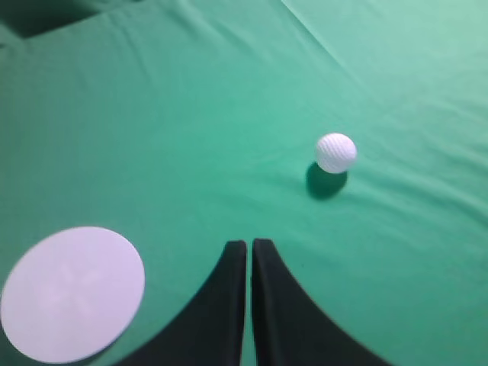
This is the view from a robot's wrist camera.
Give me the direct distance from the round white plate near (72, 295) to the ball near (336, 149). I need it in centimetres.
=> around 27.1 cm
Tell me if the ball would slide into a 2 cm opening without touching the sides. Write 1 for yes and 0 for no.
=> 0
Range to the round white plate (centimetres)?
=> around 33.0 cm
